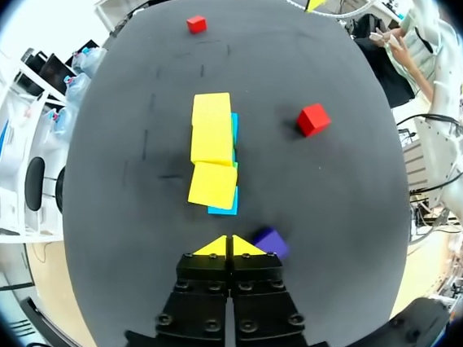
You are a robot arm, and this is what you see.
**How wide does the hand have to open to take the yellow cube seen at (213, 185)?**
3.0 cm

**How far is the red cube seen at (312, 120) from me, looking through this camera?**
18.9 cm

**So how far is the yellow cube seen at (213, 185) from the red cube seen at (312, 120)?**
15.4 cm

